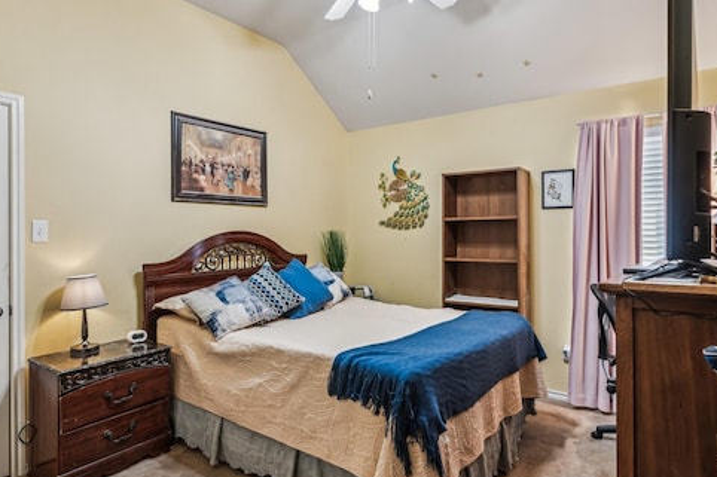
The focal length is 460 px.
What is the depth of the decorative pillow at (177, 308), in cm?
309.2
